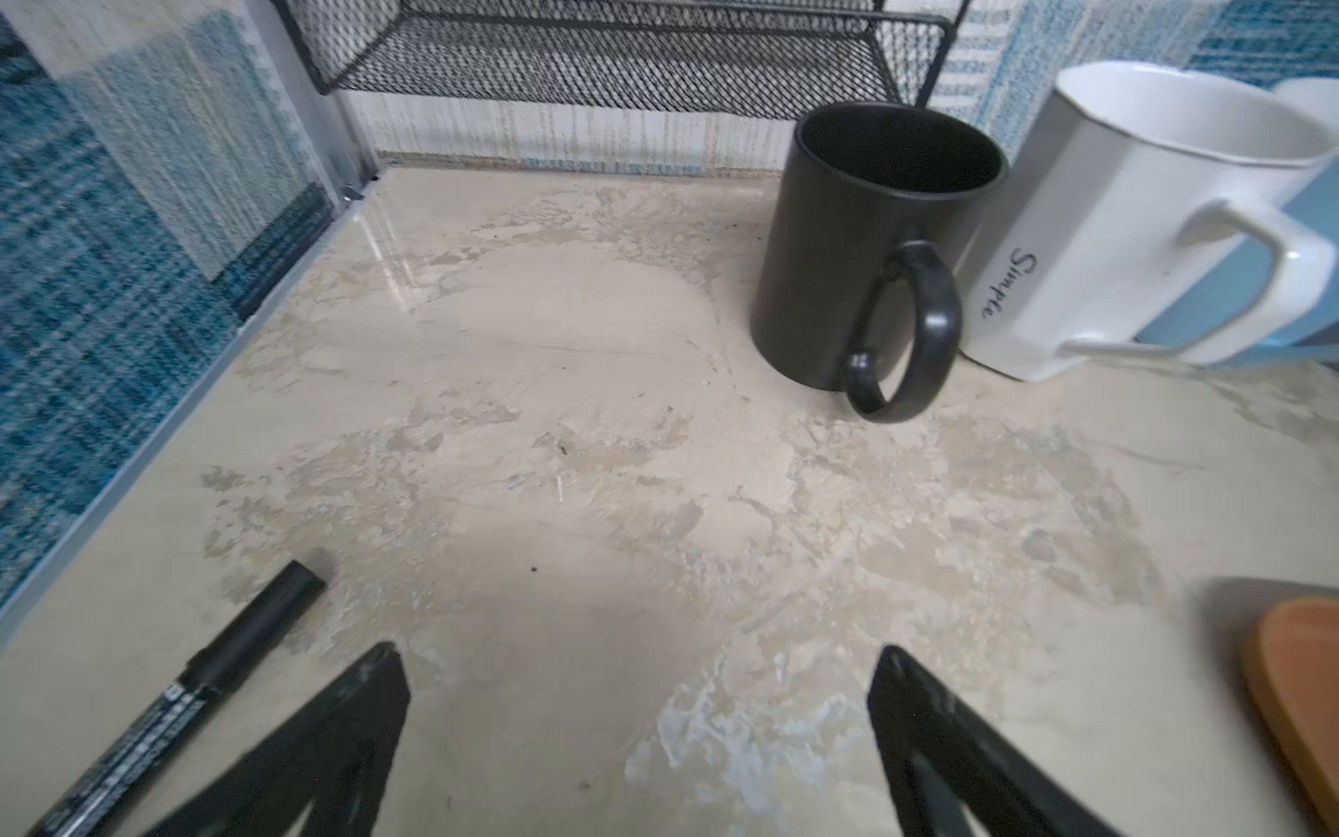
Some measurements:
Query: After swapping the black mug at pixel <890, 169> with the white mug at pixel <1164, 158>, is the white mug at pixel <1164, 158> on the left or right side of the black mug at pixel <890, 169>, as seen by the camera?
Result: left
Query: Would the centre of the photo get closer to the black mug at pixel <890, 169> if the black mug at pixel <890, 169> were nudged slightly rightward?
Result: no
Query: If someone said the black mug at pixel <890, 169> is nearer the camera than the white mug at pixel <1164, 158>, would they be wrong or right?
Result: wrong
Query: In a re-render with exponential distance fog, which would show stronger contrast, the white mug at pixel <1164, 158> or the black mug at pixel <890, 169>?
Result: the white mug
